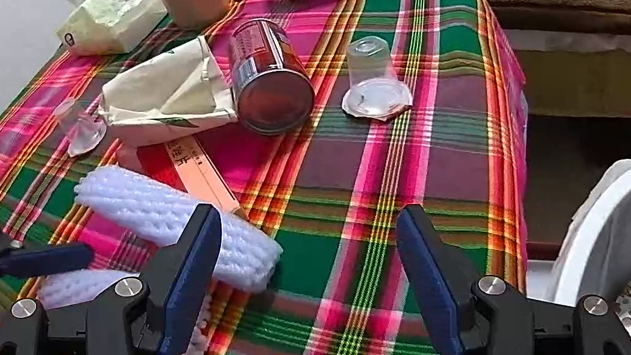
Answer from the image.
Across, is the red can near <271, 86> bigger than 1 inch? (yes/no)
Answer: yes
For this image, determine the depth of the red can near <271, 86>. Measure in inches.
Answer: 8.9 inches
